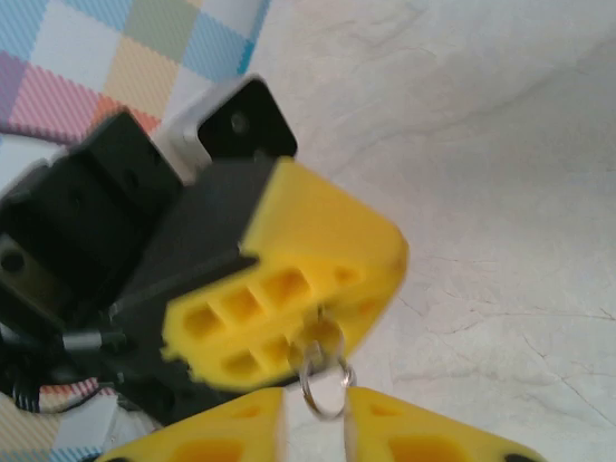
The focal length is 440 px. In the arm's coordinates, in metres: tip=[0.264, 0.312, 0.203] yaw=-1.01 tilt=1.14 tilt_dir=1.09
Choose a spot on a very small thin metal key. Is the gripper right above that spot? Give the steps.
Very small thin metal key: at (321, 334)
Where the gripper would land: (614, 430)
Offset right in the image ≈ -0.009 m
Offset up in the image ≈ 0.020 m
Image right, in the arm's axes = (cos(yaw), sin(yaw)) = (cos(-1.01), sin(-1.01)) = (0.532, -0.847)
Image up, in the arm's axes = (-sin(yaw), cos(yaw)) = (0.847, 0.532)
Move = offset right × image right + offset up × image up = -0.009 × (0.532, -0.847) + 0.020 × (0.847, 0.532) = (0.012, 0.018) m
New position = tip + move = (0.264, 0.312) + (0.012, 0.018) = (0.276, 0.330) m
Distance to move = √(0.012² + 0.018²) = 0.022 m
Lined up (within 0.02 m)? 0.022 ≥ 0.02, so no
